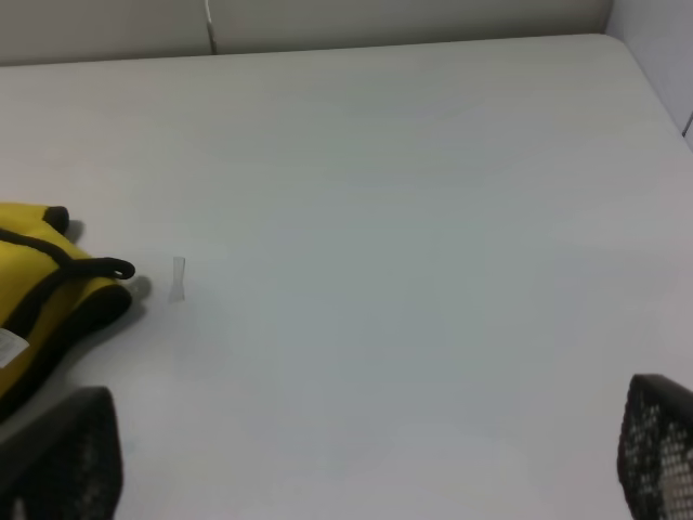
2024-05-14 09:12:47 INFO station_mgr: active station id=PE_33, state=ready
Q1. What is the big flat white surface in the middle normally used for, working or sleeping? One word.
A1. Working

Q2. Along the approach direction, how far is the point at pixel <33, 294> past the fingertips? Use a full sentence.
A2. The gripper's remaining advance to be level with the point at pixel <33, 294> is 25.5 cm.

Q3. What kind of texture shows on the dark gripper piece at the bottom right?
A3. It has a bumpy, mesh-like texture.

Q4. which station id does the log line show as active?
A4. The active station id is PE_33.

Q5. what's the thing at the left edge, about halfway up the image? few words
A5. yellow fabric item with black trim

